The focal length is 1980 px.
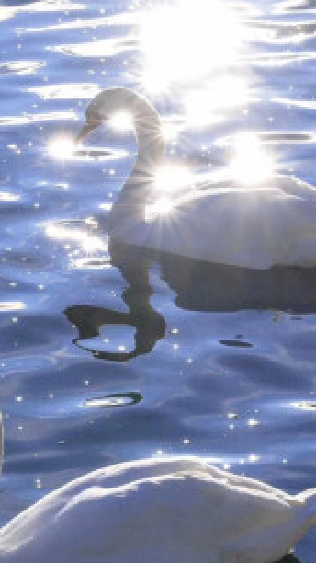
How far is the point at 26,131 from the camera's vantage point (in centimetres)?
1561

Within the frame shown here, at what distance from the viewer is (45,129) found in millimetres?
15679

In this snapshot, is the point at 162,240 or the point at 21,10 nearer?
the point at 162,240

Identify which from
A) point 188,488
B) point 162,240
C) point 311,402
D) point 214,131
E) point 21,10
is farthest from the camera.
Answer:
point 21,10

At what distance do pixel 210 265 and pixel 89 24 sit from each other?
599 centimetres

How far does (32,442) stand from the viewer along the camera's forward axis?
1054cm

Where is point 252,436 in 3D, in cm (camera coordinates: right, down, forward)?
(50, 83, 1054)

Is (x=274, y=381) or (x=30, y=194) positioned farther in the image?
(x=30, y=194)

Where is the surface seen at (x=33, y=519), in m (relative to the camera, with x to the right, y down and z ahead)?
(-0.57, 1.10, 9.16)

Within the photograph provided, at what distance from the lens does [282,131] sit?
51.4ft

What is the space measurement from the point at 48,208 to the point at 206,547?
552 centimetres

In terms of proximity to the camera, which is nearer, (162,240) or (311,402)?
(311,402)

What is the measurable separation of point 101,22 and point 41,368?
25.7 ft

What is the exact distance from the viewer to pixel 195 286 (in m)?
13.0

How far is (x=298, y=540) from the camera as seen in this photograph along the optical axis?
30.5ft

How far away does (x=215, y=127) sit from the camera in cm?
1589

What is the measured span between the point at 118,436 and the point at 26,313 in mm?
1913

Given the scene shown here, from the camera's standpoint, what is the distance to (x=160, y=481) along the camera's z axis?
8.95 m

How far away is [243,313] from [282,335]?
502 millimetres

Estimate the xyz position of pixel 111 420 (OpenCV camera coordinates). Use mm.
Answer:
(-256, 759, 10818)

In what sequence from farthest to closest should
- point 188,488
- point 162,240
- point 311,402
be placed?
point 162,240
point 311,402
point 188,488

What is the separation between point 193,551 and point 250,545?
289mm

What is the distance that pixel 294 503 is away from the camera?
9178 mm
